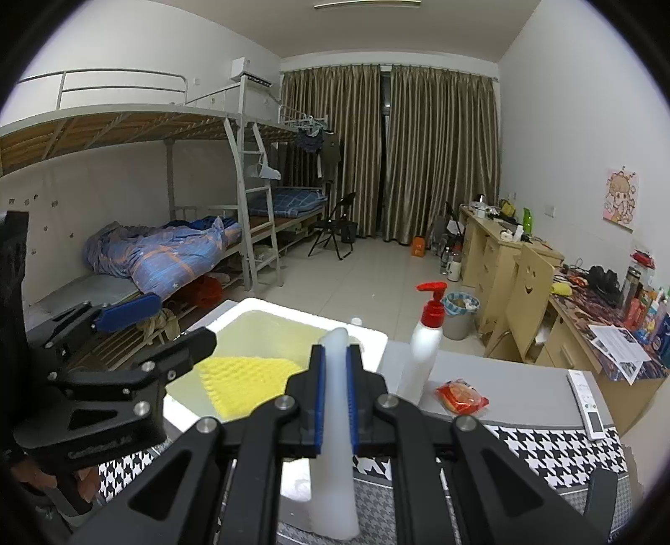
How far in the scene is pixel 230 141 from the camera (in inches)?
58.80

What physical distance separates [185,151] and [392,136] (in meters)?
2.696

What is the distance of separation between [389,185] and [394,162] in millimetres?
340

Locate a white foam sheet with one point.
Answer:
(335,461)

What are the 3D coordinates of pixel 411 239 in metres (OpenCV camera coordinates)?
(1.119, -0.680, 3.648)

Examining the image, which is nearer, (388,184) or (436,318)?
(436,318)

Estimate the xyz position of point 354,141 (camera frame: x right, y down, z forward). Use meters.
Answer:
(0.287, -2.106, 3.323)

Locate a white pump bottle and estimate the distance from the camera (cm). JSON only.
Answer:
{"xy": [423, 348], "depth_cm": 28.3}

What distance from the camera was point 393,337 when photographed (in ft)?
5.647

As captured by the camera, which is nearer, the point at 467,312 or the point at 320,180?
the point at 467,312

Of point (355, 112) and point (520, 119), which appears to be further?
point (355, 112)

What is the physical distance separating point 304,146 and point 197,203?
54.86 inches

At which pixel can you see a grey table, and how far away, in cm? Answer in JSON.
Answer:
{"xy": [503, 385], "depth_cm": 36.7}

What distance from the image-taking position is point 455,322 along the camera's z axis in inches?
63.34

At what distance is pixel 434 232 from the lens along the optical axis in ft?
10.443

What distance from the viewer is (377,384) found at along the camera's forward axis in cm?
9.2

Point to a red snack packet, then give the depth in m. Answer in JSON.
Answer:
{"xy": [461, 396], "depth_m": 0.332}

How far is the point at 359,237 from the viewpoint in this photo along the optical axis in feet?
12.812

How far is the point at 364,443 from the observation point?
0.066m

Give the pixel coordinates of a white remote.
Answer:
(586,404)

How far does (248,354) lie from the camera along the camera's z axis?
0.281m

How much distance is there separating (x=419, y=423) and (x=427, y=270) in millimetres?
2959
